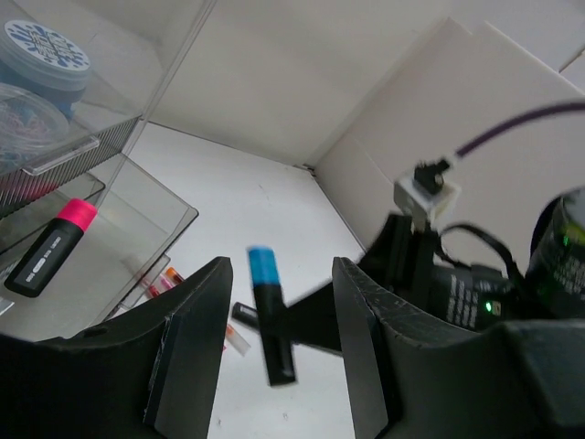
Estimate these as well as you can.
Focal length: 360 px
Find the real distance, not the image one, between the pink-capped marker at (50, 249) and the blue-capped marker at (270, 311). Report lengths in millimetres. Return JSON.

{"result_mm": 180}

